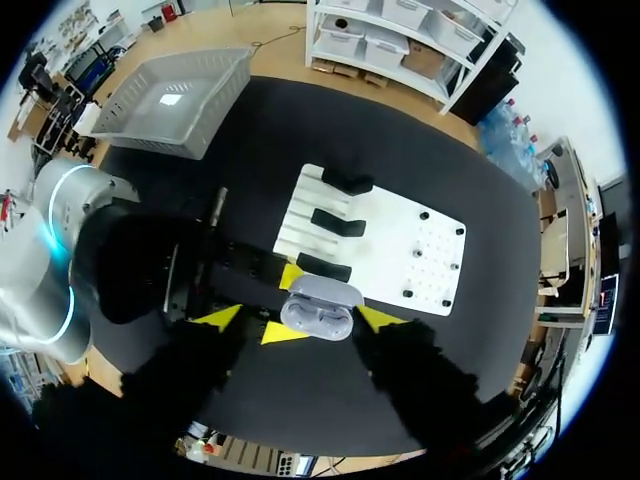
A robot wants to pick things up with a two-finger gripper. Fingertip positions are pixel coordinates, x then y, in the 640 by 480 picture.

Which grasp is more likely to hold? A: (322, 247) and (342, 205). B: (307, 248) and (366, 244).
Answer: A

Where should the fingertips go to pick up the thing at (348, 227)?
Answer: [[330, 241], [339, 211]]

